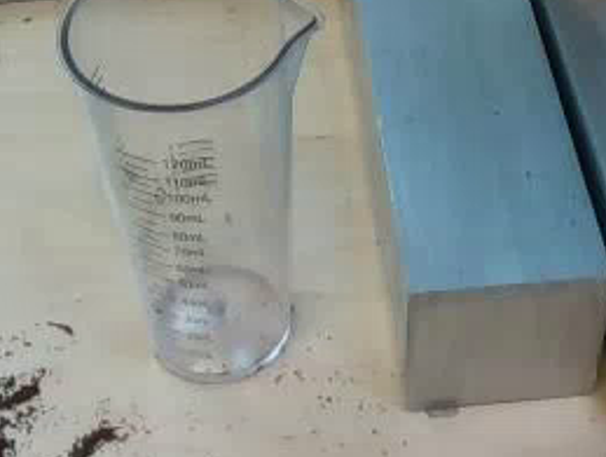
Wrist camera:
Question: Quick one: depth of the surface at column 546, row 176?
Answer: roughly 369 mm

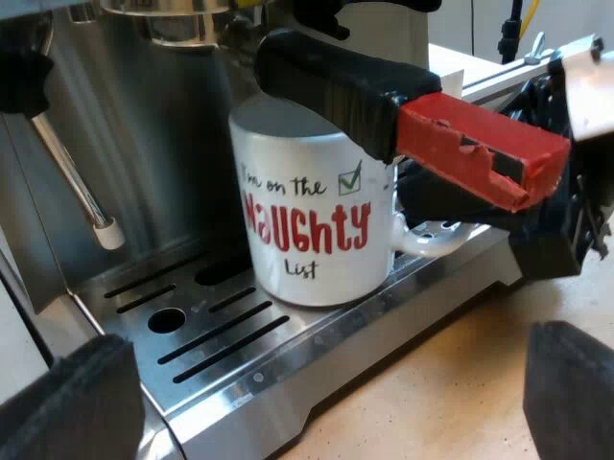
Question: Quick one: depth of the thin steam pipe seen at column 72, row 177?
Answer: roughly 294 mm

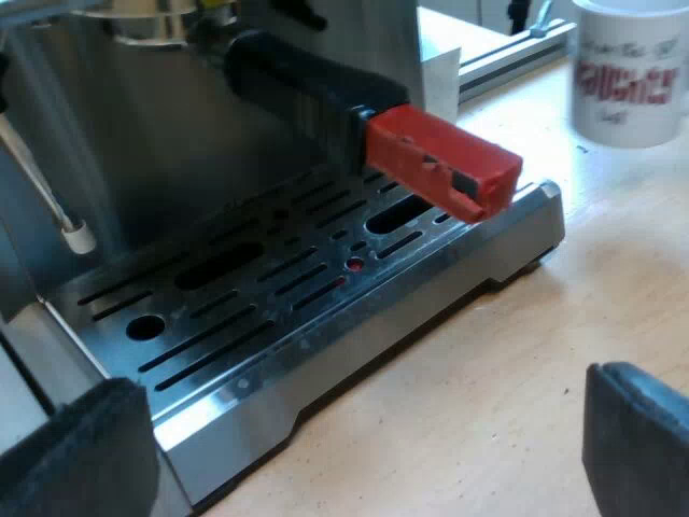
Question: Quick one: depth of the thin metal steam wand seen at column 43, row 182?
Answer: roughly 313 mm

